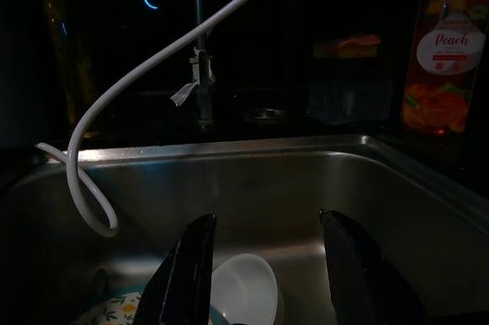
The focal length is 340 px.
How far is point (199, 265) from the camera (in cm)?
8.1
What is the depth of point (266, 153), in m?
0.55
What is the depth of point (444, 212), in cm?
38.4
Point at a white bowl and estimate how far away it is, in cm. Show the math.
Position in the image: (243, 286)
Endpoints: (240, 323), (249, 254)
Span in the image = √((249 − 240)² + (323 − 254)²) = 70 px
Actual span ≈ 9.2 cm
Depth = focal length × actual span / span in the image = 340 × 9.2 / 70 = 44.7 cm
